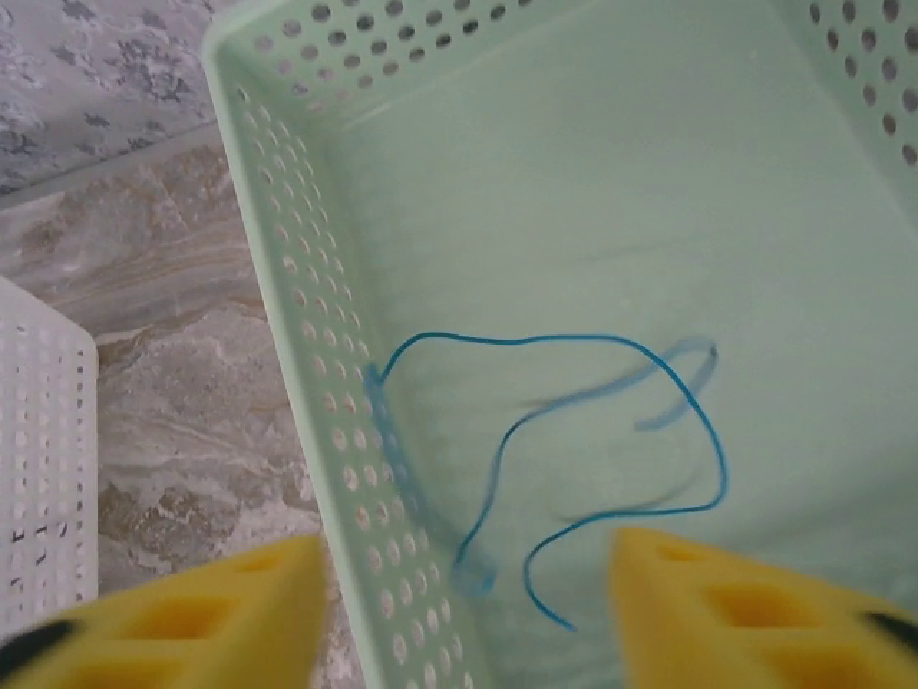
Input: Does the hand's line of travel pass the teal basket at 654,172 at a distance of 2 inches or less? Yes or no?
Output: no
Input: How far forward of the tool tip is the teal basket at 654,172, along the tool axis? Measure in inches.
Output: 7.8 inches
Input: What's the vertical misalignment between the gripper heading and the white basket at 49,567, seen in the wrist cam? Measure in inches.
Output: 5.1 inches down
Input: How far from the camera would you say the white basket at 49,567 is? Measure in inches.
Output: 10.1 inches
